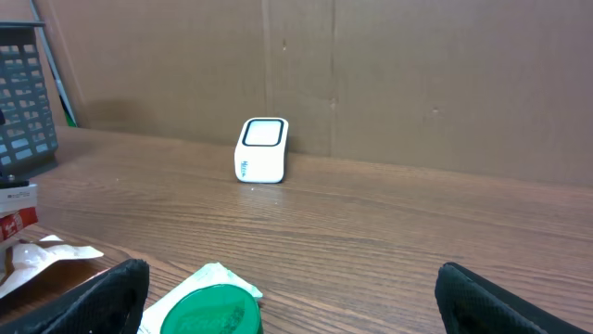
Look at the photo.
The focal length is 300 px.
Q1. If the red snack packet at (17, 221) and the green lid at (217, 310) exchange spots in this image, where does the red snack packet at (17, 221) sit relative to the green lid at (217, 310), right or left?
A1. Right.

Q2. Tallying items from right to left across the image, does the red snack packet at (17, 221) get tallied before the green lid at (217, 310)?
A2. No.

